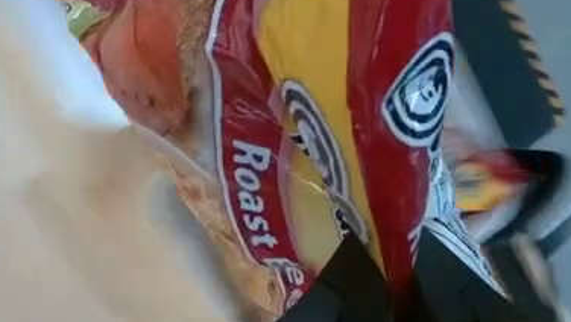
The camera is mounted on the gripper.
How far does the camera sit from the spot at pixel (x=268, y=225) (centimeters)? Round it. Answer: Roughly 12 centimeters.
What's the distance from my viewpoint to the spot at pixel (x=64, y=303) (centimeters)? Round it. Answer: 32 centimeters.
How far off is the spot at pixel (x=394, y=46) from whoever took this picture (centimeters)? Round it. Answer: It's about 7 centimeters away.
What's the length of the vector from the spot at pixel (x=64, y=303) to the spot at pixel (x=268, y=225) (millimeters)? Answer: approx 246 millimeters
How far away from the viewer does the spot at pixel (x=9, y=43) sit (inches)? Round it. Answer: I'd estimate 12 inches.
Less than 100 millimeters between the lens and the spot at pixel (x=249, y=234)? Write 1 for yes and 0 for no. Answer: 0
